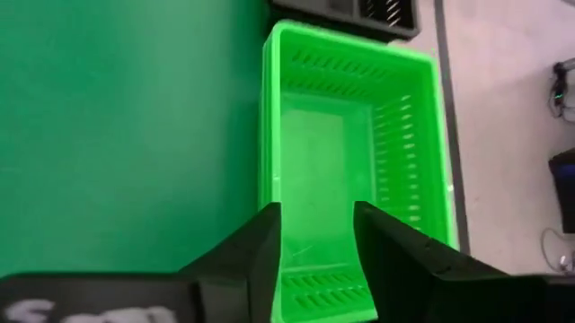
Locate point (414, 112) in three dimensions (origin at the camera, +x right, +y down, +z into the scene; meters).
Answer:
(0.086, -0.035, 0.199)

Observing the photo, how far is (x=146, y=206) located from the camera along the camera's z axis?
177 millimetres

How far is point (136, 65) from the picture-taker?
188mm

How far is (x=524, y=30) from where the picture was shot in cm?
184.3

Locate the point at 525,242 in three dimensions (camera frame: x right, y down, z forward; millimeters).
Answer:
(1246, 415, 1521)

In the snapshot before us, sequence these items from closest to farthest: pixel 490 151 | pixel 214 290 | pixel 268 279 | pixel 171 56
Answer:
pixel 214 290, pixel 268 279, pixel 171 56, pixel 490 151

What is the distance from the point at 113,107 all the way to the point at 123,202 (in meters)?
0.06

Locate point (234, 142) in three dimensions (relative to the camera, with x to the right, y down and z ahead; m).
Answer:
(-0.038, -0.015, 0.204)

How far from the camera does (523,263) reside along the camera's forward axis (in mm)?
1490

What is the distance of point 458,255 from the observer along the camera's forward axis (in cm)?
6.5

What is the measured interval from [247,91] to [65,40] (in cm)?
11.5

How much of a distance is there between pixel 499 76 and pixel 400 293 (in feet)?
6.77

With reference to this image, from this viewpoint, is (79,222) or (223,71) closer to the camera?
(79,222)

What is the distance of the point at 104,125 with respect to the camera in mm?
176

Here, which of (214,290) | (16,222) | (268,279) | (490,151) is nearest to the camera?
(214,290)

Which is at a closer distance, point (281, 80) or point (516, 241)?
point (281, 80)

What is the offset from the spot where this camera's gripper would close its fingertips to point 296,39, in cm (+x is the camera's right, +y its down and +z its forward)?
(-0.7, -8.7, 5.0)

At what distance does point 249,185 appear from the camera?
0.664 feet

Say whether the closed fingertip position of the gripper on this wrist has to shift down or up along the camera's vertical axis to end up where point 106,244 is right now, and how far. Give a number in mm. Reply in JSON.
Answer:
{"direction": "down", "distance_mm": 28}

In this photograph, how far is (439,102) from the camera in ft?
0.61

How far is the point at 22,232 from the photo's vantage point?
0.504 ft

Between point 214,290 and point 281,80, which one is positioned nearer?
point 214,290

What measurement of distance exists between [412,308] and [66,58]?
0.22m

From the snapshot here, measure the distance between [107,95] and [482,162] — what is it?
1.73 meters

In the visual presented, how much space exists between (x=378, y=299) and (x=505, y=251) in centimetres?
178.3

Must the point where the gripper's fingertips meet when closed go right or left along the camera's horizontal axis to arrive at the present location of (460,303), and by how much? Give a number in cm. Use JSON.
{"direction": "right", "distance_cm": 1.9}

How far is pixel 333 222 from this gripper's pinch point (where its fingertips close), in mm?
108
